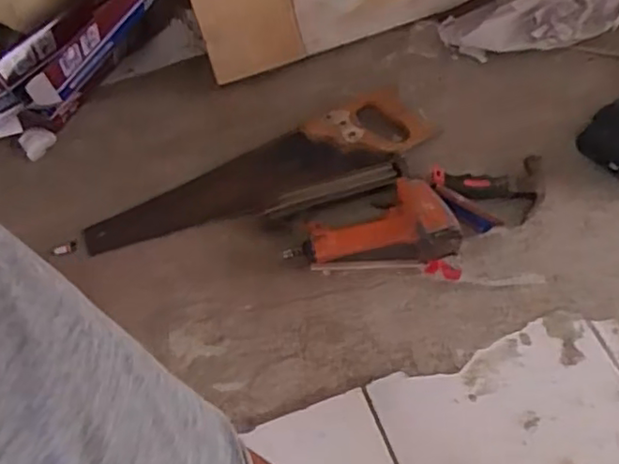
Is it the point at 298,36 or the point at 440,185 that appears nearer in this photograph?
the point at 440,185

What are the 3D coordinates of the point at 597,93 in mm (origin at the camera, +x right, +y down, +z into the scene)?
(446, -215, 1003)

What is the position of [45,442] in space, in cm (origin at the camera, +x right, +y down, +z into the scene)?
(-9.2, 7.3, 21.6)

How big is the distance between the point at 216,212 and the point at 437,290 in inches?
12.96

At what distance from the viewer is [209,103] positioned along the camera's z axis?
1026mm

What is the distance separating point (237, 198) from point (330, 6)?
386 mm

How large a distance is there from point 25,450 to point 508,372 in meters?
0.684

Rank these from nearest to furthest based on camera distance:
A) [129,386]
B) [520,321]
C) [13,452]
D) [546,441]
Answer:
[13,452], [129,386], [546,441], [520,321]

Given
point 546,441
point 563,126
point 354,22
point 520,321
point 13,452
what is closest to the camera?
point 13,452

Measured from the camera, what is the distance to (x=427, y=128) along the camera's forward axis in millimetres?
972

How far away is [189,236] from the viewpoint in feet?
2.980

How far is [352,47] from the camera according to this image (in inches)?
42.14

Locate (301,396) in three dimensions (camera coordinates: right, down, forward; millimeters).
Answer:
(-10, 205, 790)

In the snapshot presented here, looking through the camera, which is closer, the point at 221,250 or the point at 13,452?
the point at 13,452

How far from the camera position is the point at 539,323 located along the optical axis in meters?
0.829

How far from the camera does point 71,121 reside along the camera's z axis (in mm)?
1020

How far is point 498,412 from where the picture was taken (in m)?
0.771

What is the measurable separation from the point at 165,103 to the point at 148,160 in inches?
4.74

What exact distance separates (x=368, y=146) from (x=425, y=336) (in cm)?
30.5

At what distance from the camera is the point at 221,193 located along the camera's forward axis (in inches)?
36.61

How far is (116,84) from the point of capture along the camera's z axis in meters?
1.085

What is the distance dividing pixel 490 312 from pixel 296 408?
281 mm

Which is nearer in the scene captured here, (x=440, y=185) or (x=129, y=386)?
(x=129, y=386)
